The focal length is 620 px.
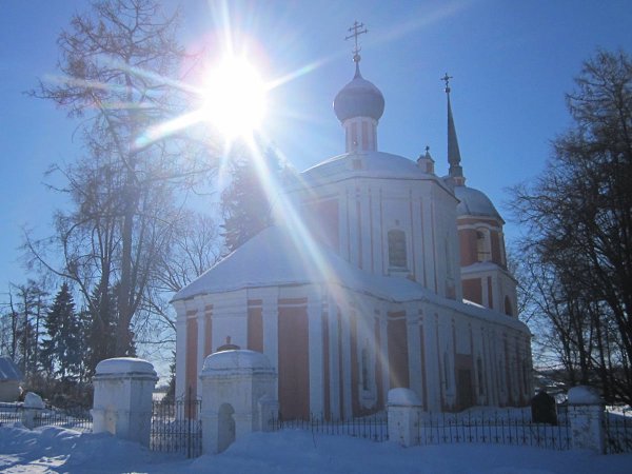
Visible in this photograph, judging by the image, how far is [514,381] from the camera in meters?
29.1

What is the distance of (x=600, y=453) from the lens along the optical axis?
11.0m

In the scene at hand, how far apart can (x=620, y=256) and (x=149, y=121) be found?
13.6 m

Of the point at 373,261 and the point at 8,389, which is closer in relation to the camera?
the point at 373,261

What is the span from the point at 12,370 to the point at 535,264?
1329 inches

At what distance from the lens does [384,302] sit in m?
20.4

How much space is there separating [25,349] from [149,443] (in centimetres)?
3750

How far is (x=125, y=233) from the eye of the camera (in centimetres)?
1880

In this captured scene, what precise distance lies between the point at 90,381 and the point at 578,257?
3200 cm

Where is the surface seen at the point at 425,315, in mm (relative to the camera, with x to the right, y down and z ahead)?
(3570, 2569, 20297)

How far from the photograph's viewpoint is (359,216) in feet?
73.0

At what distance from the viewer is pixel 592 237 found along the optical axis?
1135 cm

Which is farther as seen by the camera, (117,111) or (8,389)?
(8,389)

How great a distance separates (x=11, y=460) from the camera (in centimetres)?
1271

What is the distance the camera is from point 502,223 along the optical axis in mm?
33844

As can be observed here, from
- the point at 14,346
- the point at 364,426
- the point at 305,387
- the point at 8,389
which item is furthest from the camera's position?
the point at 14,346

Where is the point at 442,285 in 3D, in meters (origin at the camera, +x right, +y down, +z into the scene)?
(4.85, 1.87, 23.69)

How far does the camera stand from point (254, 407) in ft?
41.3

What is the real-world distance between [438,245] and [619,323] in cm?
1250

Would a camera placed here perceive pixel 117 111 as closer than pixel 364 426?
No

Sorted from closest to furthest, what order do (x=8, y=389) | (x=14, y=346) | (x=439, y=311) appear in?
1. (x=439, y=311)
2. (x=8, y=389)
3. (x=14, y=346)

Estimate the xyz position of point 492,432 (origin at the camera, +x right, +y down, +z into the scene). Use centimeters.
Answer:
(388, 429, 1362)

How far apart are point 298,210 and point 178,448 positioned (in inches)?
453
